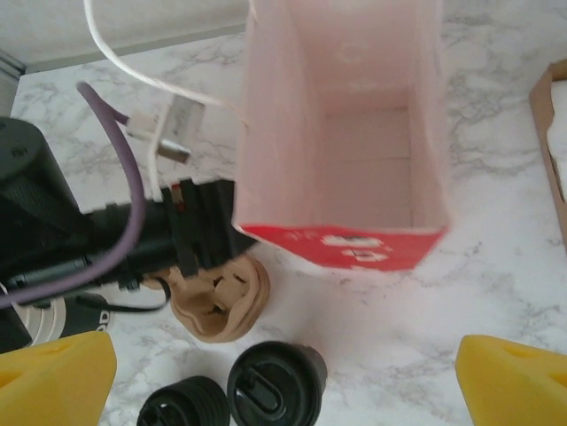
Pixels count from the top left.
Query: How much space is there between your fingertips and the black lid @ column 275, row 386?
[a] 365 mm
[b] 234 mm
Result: [b]
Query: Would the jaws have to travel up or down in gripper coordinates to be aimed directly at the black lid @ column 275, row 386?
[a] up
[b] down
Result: [b]
